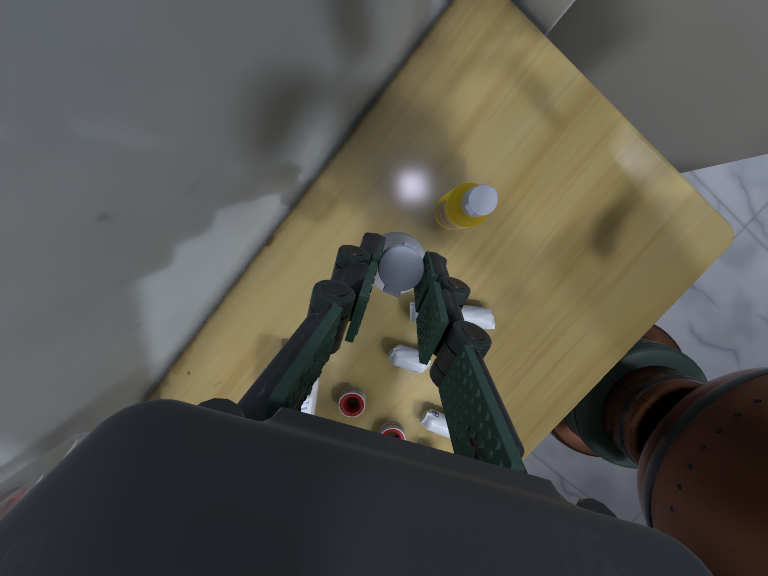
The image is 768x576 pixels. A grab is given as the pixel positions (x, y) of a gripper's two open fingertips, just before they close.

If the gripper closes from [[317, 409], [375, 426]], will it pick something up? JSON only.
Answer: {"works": false, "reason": "misses"}

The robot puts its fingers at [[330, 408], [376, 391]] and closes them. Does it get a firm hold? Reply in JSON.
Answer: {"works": true}

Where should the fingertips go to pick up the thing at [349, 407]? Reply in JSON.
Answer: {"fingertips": [[331, 396], [373, 401]]}

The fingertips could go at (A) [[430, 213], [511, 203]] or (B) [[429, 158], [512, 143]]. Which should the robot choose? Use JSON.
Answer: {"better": "A", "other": "misses"}

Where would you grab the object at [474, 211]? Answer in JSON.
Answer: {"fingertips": [[458, 176], [477, 233]]}

